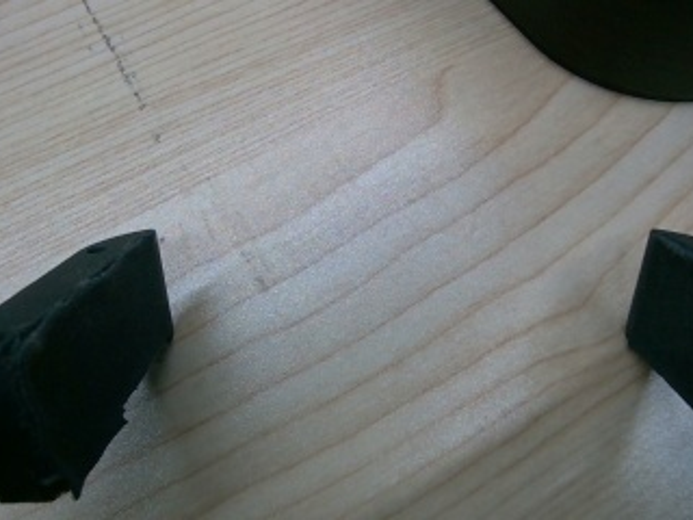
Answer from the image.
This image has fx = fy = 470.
the depth at the point at 685,105? Close to 0.115m.
How far is the point at 284,141 from where the picture was taken? It's about 0.114m away.
Camera-to-point at 20,209 range? I'd estimate 0.109m.
Where along the depth axis is the point at 139,85, counting from the camera? That's 0.121m.
Find the depth of the point at 299,128. The camera is 0.115m from the point at 299,128.
Tell me the distance between the point at 284,141 and the point at 685,105. Close to 0.102m.
